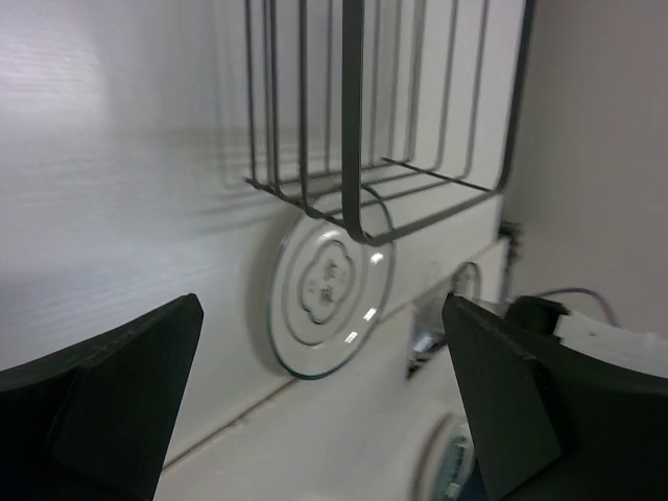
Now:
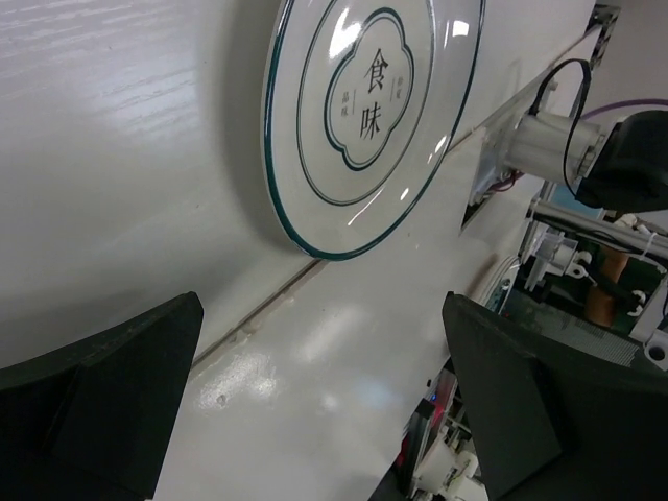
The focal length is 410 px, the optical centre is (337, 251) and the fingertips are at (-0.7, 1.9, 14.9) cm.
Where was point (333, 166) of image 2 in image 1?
[303, 320]
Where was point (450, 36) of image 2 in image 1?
[375, 251]
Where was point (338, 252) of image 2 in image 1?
[307, 374]
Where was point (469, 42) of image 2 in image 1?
[388, 253]
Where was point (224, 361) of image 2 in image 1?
[225, 439]
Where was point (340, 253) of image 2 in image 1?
[309, 375]
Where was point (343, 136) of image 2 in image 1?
[309, 303]
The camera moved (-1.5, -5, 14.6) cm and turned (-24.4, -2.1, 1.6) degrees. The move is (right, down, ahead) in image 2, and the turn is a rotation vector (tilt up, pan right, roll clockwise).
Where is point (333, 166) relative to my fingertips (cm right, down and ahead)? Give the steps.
Same point in image 1: (303, 320)
Lens distortion: small
Corrected for the turn = (303, 320) rotated by (24.4, 2.1, -1.6) degrees = (317, 143)
Parallax in y = 143 - 166 = -23 px
Pixels from centre = 143 - 251 = -108 px
Depth = (focal length * move down - pixels from centre * move ahead) / parallax = (410 * (-5) - (-108) * 14.6) / (-23) = (-2050 - (-1576.8)) / (-23) = -473.2 / (-23) = 20.6 cm
Right of the camera = (x - centre x) * depth / focal length = (333 - 337) * 20.6 / 410 = -0.2 cm
Down from the camera = (y - centre y) * depth / focal length = (166 - 251) * 20.6 / 410 = -4.3 cm
Offset = (right, down, depth) - fingertips = (-0.2, -4.3, 20.6) - (-0.7, 1.9, 14.9) = (0.5, -6.2, 5.7) cm
Would closing now pinch that exact spot? no
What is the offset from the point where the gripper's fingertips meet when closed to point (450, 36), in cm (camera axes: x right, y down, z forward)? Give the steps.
Same point in image 1: (375, 251)
Lens distortion: small
Corrected for the turn = (375, 251) rotated by (24.4, 2.1, -1.6) degrees = (392, 63)
Parallax in x = 392 - 450 = -58 px
Pixels from centre = 392 - 337 = 55 px
Depth = (focal length * move right - pixels from centre * move ahead) / parallax = (410 * (-1.5) - 55 * 14.6) / (-58) = (-615 - 803) / (-58) = -1418 / (-58) = 24.4 cm
Right of the camera ~ 6.8 cm
Down from the camera ~ -12.9 cm
Offset = (right, down, depth) - fingertips = (6.8, -12.9, 24.4) - (-0.7, 1.9, 14.9) = (7.5, -14.8, 9.5) cm
Would closing now pinch that exact spot? no
